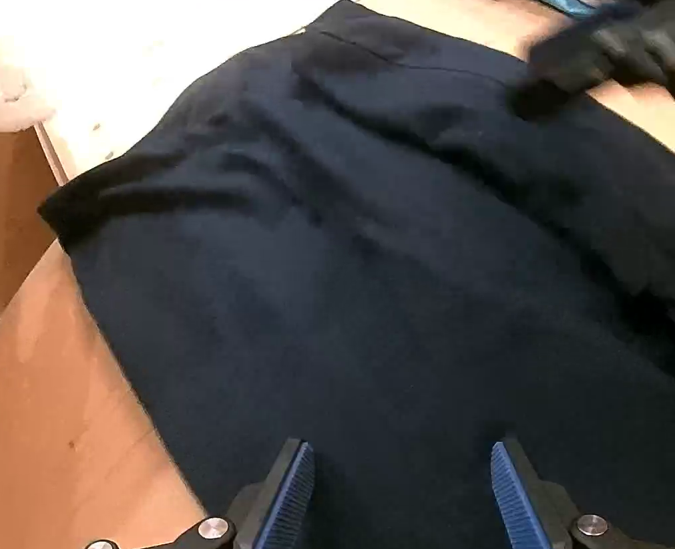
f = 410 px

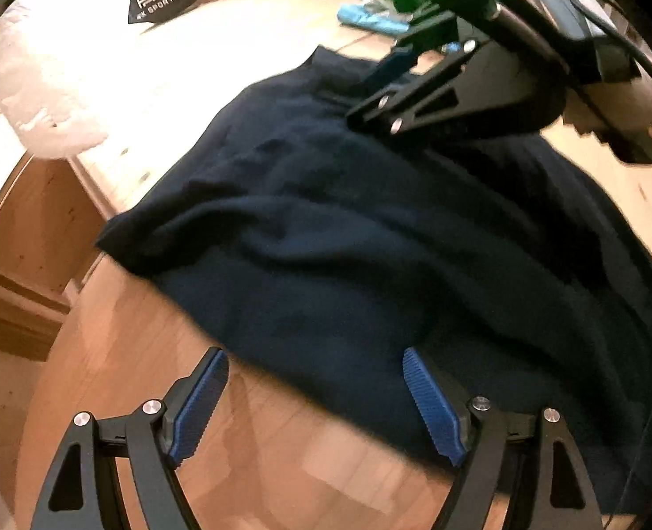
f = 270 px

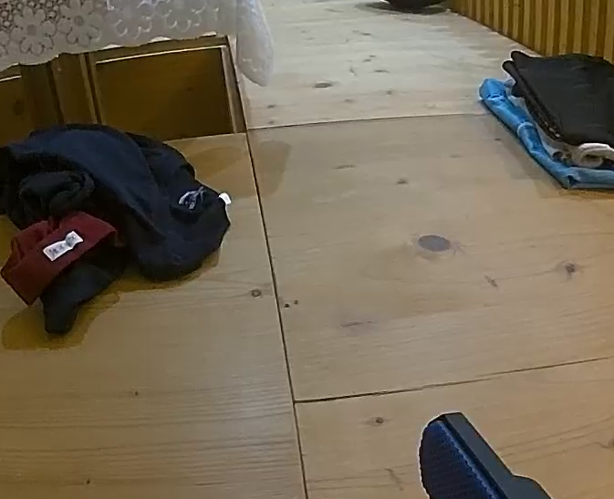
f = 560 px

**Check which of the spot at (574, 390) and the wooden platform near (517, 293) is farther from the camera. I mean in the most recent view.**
The wooden platform near (517, 293)

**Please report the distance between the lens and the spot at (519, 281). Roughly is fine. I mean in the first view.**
About 15 cm

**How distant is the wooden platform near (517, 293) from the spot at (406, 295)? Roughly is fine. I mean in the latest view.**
About 10 cm

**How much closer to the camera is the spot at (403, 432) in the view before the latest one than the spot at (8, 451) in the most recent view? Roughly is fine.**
22 cm

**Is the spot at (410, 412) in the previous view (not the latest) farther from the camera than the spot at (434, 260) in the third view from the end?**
No

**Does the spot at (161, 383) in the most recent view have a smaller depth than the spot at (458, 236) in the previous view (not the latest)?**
No

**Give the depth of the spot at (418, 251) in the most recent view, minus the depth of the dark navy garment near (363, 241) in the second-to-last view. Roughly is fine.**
38 cm

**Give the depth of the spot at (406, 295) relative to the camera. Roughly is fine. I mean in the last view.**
About 46 cm

